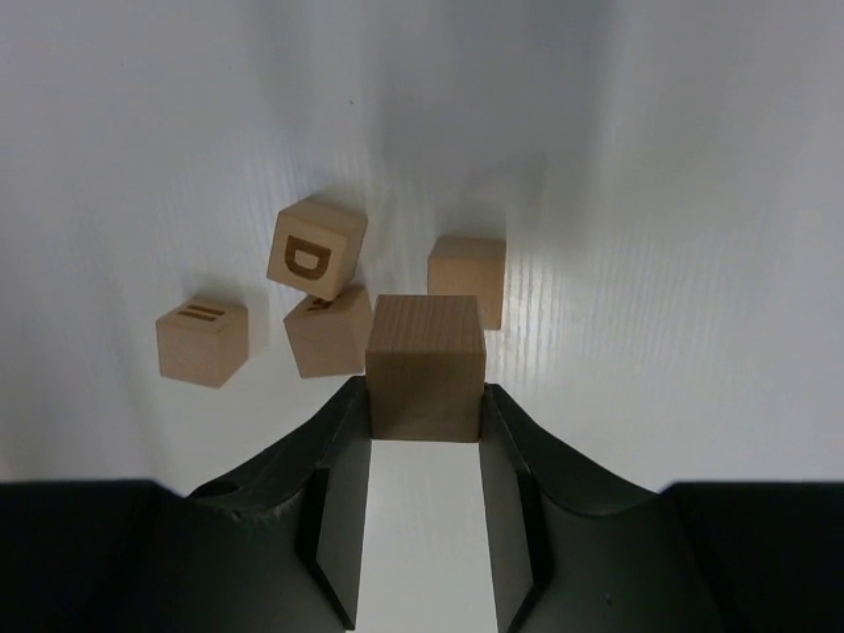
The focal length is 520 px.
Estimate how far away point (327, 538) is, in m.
0.083
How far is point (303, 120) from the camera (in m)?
0.213
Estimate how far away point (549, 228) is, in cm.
21.7
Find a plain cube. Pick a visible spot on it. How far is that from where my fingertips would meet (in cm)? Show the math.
Where the fingertips would meet: pixel (421, 398), depth ≈ 14.9 cm
Plain cube: pixel (203, 336), depth ≈ 23.0 cm
Forward = object depth - fingertip depth = 23.0 - 14.9 = 8.1 cm
Right of the fingertips ≈ -9.9 cm
Down from the fingertips ≈ -1.5 cm
Total distance = √(forward² + right² + down²) = √(8.1² + (-9.9)² + (-1.5)²) = 12.9 cm
